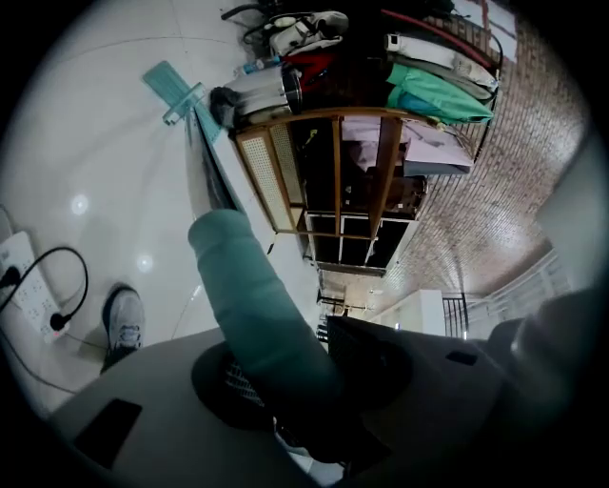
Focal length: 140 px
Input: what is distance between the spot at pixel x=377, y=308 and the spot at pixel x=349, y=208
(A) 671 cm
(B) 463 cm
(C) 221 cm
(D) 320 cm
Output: B
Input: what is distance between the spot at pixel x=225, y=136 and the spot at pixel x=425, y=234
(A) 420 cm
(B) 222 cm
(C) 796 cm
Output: B
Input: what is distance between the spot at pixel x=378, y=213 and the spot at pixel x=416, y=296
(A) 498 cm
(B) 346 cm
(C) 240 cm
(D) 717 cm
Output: B
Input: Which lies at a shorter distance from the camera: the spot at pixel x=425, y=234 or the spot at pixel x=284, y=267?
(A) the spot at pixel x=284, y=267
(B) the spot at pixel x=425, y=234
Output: A
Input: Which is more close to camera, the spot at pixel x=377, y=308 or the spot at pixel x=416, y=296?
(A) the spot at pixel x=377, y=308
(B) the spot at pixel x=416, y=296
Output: B
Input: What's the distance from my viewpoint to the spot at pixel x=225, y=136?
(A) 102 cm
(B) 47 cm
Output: B
